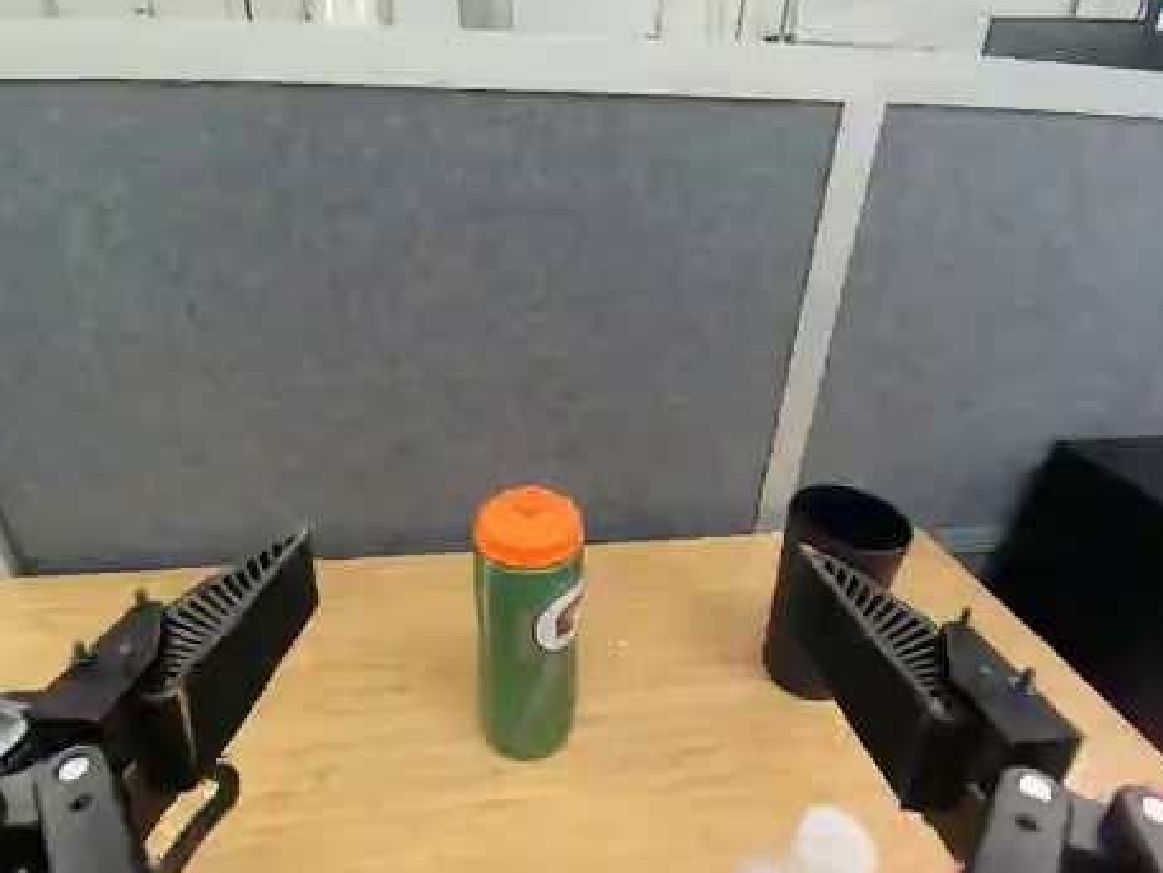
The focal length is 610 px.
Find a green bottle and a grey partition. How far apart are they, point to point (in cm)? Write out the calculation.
Green bottle: pixel (530, 657), depth ~ 41.6 cm
Grey partition: pixel (349, 316), depth ~ 58.2 cm
Offset across the image ~ 31.5 cm
Depth offset = 58.2 - 41.6 = 16.6 cm
Straight-line distance = sqrt(offset across the image**2 + depth offset**2) = sqrt(31.5**2 + 16.6**2) = 35.6 cm
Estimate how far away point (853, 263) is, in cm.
62.6
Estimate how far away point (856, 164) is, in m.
0.579
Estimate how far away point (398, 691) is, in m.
0.522
